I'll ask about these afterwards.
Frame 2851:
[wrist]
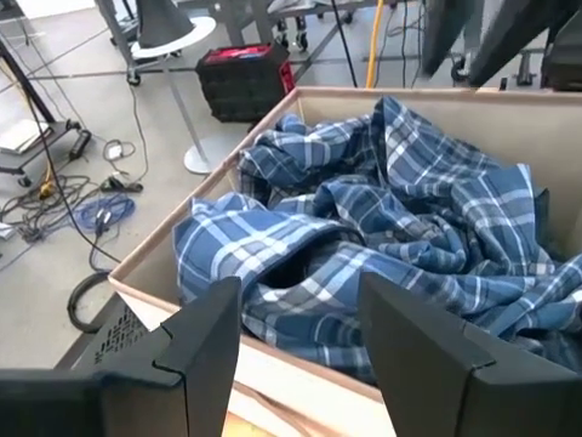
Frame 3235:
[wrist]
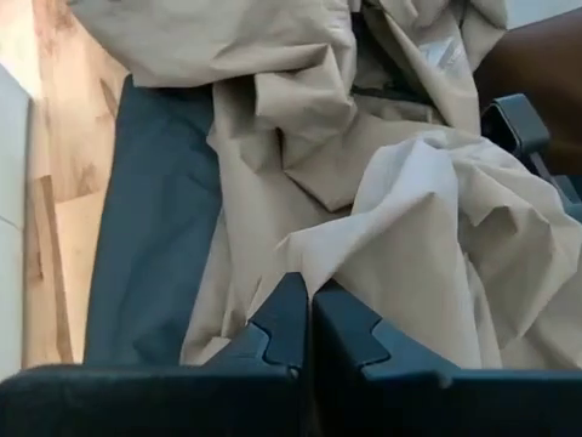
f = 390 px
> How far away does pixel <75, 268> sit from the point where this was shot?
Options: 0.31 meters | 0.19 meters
0.31 meters
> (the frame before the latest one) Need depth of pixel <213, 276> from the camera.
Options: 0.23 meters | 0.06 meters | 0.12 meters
0.23 meters
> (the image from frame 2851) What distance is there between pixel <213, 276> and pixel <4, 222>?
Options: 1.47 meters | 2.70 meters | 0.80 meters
2.70 meters
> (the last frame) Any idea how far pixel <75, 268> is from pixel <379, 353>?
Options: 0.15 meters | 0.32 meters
0.32 meters
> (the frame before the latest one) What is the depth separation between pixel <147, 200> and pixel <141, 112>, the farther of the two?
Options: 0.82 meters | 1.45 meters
0.82 meters
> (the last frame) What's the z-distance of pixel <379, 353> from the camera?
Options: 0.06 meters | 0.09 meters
0.06 meters
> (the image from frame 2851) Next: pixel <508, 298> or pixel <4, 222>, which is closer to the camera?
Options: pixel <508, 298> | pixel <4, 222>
pixel <508, 298>
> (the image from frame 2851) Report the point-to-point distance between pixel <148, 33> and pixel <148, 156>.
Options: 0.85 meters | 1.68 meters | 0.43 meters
0.85 meters
